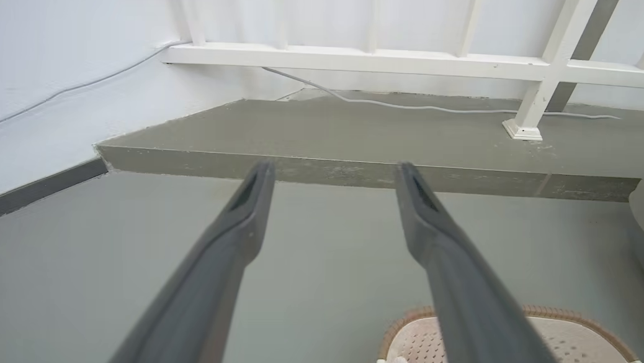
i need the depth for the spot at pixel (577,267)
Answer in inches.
The camera is 21.8 in from the spot at pixel (577,267).

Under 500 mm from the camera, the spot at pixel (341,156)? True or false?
False

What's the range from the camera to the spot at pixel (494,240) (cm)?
Looks like 59.9 cm.

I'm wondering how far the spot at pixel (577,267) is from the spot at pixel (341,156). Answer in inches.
Best guess: 19.3 in.

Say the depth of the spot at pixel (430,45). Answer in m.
I'd say 0.720 m.

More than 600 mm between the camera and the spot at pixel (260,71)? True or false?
True

